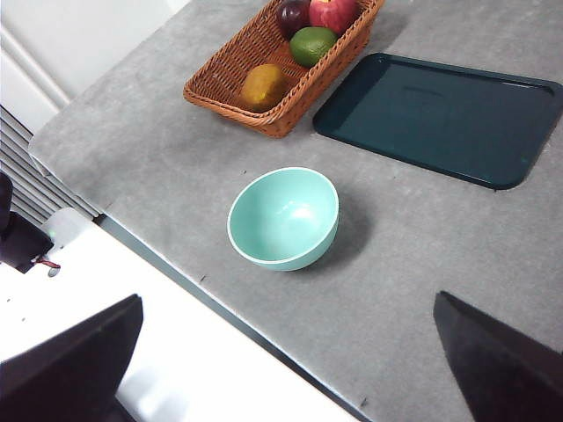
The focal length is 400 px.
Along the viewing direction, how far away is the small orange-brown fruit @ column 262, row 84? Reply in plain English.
The distance between the lens and the small orange-brown fruit @ column 262, row 84 is 0.546 metres.
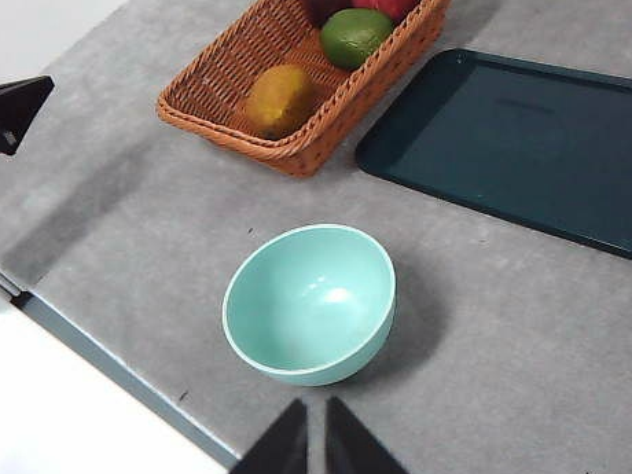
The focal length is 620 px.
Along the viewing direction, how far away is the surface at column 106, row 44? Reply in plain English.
The distance between the lens and the surface at column 106, row 44 is 0.845 metres.
